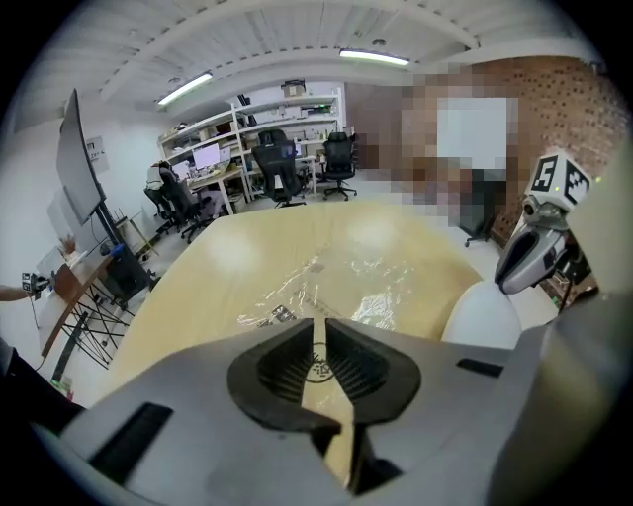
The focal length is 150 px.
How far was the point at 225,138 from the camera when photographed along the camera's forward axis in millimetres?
2267

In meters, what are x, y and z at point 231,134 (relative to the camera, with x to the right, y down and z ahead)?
(-1.587, -2.107, 2.151)

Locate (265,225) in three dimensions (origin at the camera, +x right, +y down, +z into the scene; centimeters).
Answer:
(-13.3, -5.7, 36.9)

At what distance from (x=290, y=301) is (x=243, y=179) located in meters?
3.200

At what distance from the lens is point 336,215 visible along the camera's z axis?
0.377 meters

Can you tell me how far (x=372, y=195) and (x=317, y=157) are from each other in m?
1.347

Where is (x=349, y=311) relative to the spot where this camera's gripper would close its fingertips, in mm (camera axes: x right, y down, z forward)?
(30, 22, 57)

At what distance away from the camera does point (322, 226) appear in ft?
1.109

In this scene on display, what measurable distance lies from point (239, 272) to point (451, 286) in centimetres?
33.4

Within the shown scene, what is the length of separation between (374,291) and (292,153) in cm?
172.5

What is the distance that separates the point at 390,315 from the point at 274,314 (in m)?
0.139

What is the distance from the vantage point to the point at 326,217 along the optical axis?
0.373 metres

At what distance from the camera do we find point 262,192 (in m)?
2.952

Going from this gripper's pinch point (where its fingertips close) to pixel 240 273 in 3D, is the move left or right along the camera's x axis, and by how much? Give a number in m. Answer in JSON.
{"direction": "left", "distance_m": 0.138}

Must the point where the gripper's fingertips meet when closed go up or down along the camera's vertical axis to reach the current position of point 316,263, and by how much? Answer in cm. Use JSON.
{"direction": "up", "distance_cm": 2.9}

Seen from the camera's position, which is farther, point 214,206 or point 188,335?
point 214,206

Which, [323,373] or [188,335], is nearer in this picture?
[323,373]

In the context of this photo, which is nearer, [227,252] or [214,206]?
[227,252]

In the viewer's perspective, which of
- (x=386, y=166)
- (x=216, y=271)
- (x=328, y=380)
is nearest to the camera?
(x=328, y=380)

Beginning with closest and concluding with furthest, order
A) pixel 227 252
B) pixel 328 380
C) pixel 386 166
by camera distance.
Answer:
pixel 328 380 → pixel 227 252 → pixel 386 166

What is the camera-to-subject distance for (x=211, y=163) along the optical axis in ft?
7.028

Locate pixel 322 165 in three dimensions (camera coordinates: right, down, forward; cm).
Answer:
(10.0, -154.7, 258.3)

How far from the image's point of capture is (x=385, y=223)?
0.326 meters

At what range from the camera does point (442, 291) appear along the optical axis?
0.169 metres

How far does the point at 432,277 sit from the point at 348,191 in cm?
284.3

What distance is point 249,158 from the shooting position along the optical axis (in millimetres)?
2562

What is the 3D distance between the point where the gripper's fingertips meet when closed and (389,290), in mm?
116
